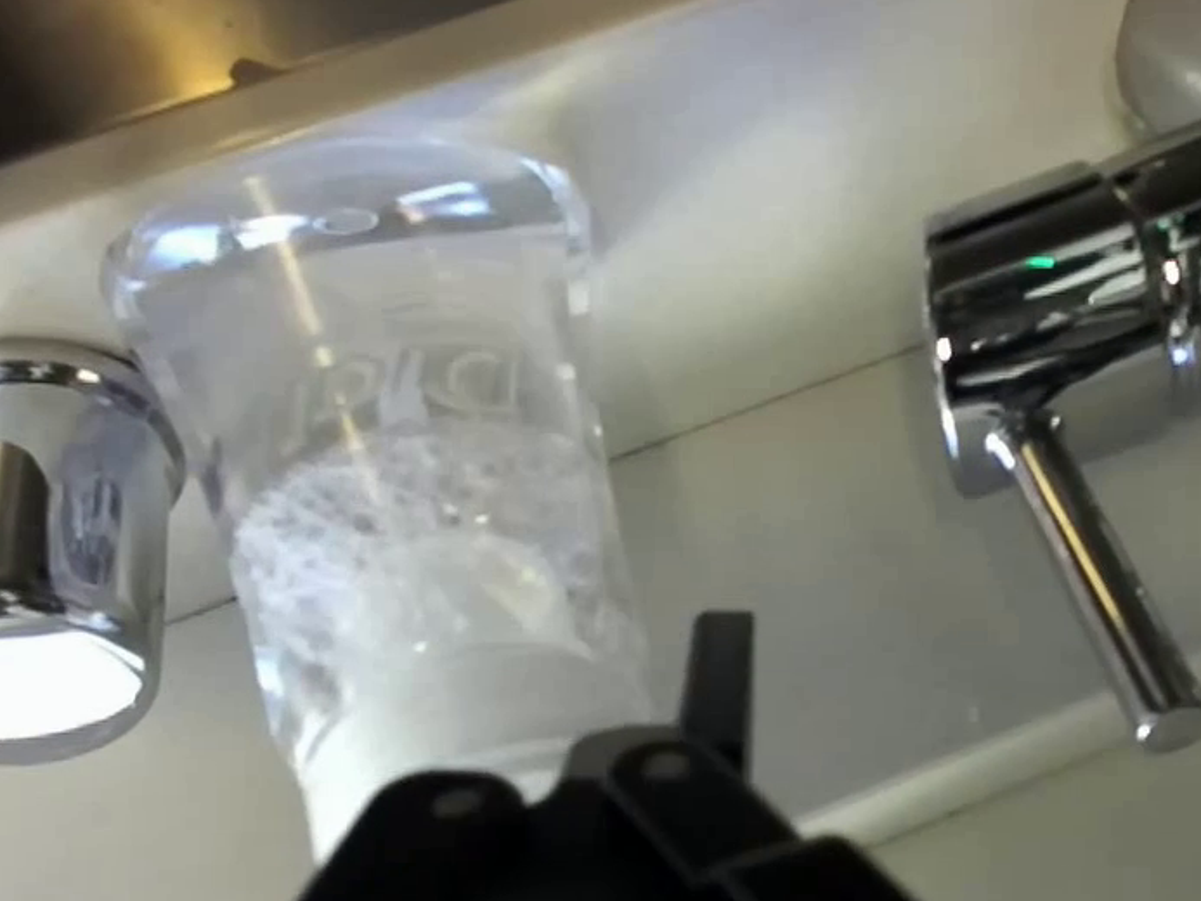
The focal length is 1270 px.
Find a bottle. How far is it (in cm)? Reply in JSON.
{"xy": [406, 444], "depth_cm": 18.3}
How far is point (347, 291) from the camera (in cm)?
20.9
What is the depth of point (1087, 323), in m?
0.20
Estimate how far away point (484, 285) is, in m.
0.21
